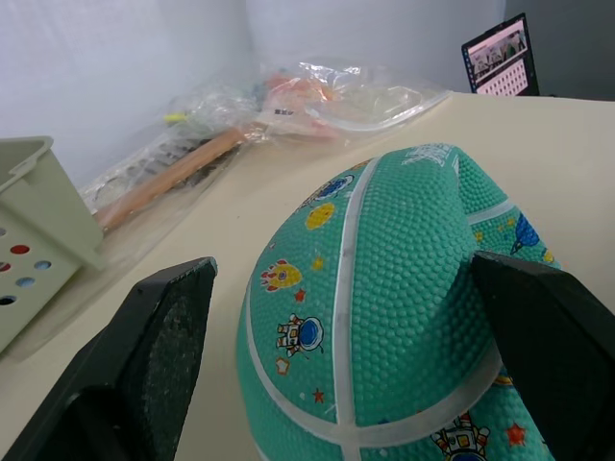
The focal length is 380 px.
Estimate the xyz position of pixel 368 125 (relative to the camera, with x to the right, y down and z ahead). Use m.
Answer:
(0.080, -0.138, 0.495)

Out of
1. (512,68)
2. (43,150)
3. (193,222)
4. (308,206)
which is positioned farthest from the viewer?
(512,68)

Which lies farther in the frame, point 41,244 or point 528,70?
point 528,70

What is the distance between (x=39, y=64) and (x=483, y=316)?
2.169ft

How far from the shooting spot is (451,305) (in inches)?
3.56

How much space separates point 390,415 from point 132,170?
48.7 centimetres

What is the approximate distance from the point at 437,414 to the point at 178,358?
5.7cm

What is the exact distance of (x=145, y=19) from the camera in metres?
0.64

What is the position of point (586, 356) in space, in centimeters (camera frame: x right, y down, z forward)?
(4.5, 2.1, 6.0)

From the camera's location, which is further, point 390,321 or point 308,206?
point 308,206

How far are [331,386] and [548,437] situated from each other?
44mm

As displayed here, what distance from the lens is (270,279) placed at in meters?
0.12

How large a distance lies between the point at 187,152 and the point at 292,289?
446mm

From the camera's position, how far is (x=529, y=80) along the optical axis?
3.191 ft

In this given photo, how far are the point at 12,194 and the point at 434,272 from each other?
1.033 feet

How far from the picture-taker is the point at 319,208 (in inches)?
5.08

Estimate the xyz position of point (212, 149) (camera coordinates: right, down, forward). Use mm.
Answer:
(-124, -106, 494)

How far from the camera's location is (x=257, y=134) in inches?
18.92

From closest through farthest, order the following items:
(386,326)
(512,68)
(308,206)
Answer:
(386,326), (308,206), (512,68)

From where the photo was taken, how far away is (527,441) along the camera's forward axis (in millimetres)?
82

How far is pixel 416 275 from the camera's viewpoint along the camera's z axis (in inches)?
3.67

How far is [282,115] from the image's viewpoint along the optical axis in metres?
0.52

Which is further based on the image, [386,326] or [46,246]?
[46,246]
